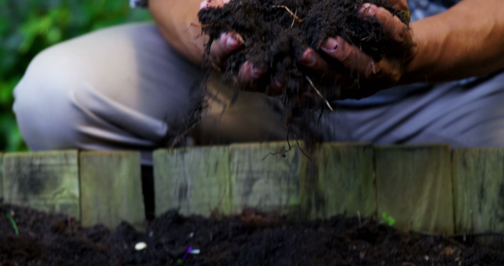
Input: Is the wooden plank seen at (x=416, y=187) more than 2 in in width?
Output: Yes.
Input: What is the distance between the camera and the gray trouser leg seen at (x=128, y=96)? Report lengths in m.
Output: 1.356 m.
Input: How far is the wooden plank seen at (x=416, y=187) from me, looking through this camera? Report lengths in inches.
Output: 46.9 in.
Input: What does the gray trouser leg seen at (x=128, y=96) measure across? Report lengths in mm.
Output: 202 mm.
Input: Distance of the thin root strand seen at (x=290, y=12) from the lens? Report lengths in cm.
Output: 95.4 cm.
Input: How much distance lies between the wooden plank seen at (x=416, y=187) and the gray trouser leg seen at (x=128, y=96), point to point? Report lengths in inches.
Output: 19.1 in.
